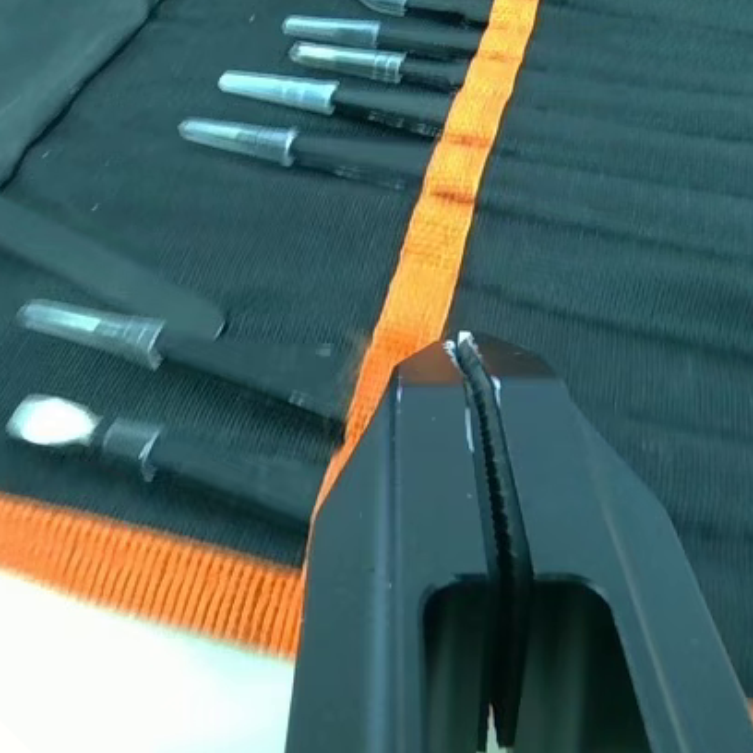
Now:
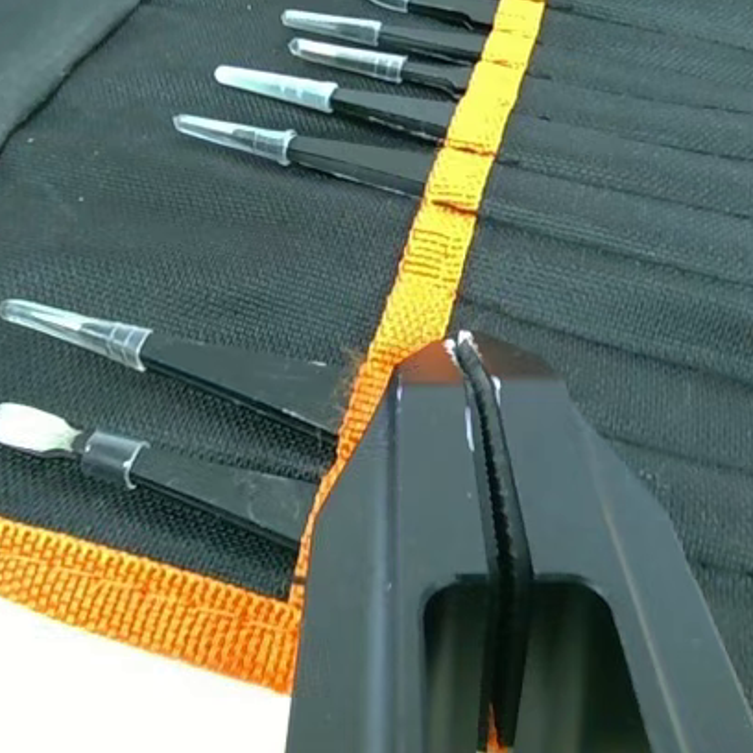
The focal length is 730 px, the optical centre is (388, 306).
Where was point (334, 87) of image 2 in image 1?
[335, 89]
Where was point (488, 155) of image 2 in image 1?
[484, 147]
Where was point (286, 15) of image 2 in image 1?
[287, 23]
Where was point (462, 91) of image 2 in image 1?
[458, 87]
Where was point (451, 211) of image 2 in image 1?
[449, 201]
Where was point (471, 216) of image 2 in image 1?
[469, 206]
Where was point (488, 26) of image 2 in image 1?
[483, 24]
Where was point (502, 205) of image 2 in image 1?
[499, 194]
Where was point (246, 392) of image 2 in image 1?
[255, 384]
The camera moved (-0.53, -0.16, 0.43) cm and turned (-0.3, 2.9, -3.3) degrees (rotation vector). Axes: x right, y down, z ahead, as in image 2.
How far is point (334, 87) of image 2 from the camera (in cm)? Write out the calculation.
Same point in image 1: (335, 89)
Lens distortion: small
Corrected for the turn = (335, 89) rotated by (0.3, -2.9, 3.3) degrees = (310, 80)
Parallax in x = 310 - 334 = -24 px
Pixels from centre = 310 - 388 = -78 px
Depth = (focal length × move right - pixels from centre × move ahead) / parallax = (730 × (-0.53) - (-78) × 0.43) / (-24) = (-386.9 - (-33.54)) / (-24) = -353.36 / (-24) = 14.7 cm
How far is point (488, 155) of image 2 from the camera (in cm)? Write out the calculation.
Same point in image 1: (484, 147)
Lens distortion: small
Corrected for the turn = (484, 147) rotated by (0.3, -2.9, 3.3) degrees = (456, 149)
Parallax in x = 456 - 488 = -32 px
Pixels from centre = 456 - 388 = 68 px
Depth = (focal length × move right - pixels from centre × move ahead) / parallax = (730 × (-0.53) - 68 × 0.43) / (-32) = (-386.9 - 29.24) / (-32) = -416.14 / (-32) = 13.0 cm
